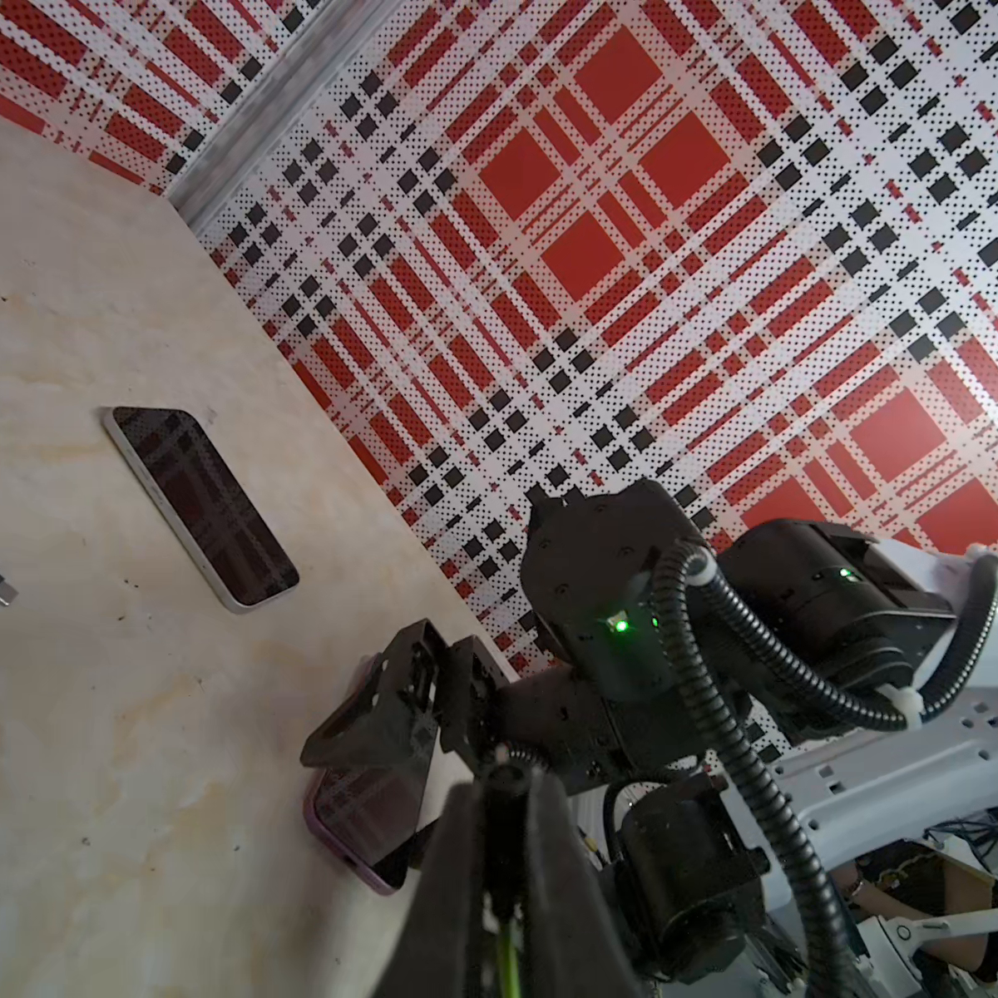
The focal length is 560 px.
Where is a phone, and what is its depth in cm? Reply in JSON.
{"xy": [167, 448], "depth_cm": 37.4}
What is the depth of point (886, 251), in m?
0.59
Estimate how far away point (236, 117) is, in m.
0.66
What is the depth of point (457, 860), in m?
0.07
